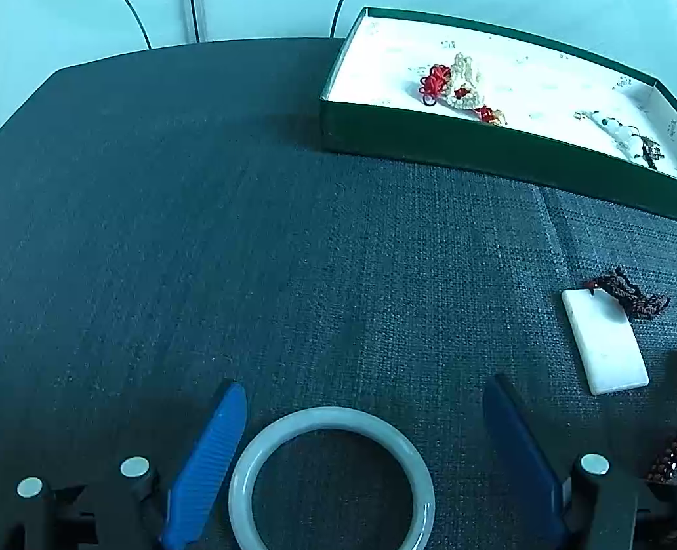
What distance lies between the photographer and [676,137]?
0.271 m

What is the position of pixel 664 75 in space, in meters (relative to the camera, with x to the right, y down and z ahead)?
(0.414, -0.265, 0.341)

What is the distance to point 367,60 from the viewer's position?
0.311 m

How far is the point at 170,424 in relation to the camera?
138mm

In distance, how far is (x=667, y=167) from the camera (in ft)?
0.811

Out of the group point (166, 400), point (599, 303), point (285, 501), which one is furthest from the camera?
point (599, 303)

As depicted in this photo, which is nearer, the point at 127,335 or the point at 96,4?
the point at 127,335

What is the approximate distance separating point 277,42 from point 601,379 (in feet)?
1.260

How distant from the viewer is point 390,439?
5.03 inches

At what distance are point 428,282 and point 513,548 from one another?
0.118 m

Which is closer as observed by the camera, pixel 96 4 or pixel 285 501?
pixel 285 501

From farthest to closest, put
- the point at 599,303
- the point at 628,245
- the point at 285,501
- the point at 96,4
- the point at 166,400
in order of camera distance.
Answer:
the point at 96,4
the point at 628,245
the point at 599,303
the point at 166,400
the point at 285,501

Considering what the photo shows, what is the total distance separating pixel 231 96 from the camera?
27.8cm

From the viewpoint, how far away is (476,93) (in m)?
0.258

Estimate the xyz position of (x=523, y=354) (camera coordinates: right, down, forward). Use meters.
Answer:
(0.078, 0.034, 0.155)

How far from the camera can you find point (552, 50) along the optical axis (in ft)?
1.026

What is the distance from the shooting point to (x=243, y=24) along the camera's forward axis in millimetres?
376

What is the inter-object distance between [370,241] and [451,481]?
113 mm

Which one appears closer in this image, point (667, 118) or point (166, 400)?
point (166, 400)

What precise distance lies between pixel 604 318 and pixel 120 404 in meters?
0.219

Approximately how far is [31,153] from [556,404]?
0.398 meters

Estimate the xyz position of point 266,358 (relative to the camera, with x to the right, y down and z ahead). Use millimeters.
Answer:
(-29, 33, 156)

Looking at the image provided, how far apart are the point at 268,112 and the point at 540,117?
205mm
